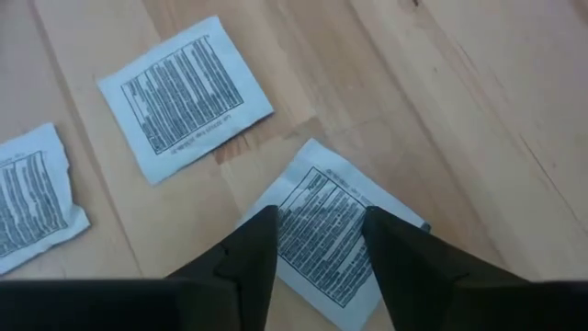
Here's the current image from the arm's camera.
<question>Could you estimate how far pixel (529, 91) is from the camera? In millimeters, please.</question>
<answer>Pixel (529, 91) sits about 114 millimeters away.</answer>
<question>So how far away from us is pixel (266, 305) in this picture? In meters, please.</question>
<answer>It's 0.088 meters away.</answer>
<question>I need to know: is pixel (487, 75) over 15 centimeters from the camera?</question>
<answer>no</answer>
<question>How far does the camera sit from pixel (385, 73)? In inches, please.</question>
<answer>Somewhere near 4.6 inches.</answer>
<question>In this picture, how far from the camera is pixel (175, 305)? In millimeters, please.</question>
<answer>36 millimeters.</answer>
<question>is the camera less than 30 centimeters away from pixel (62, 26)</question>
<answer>yes</answer>
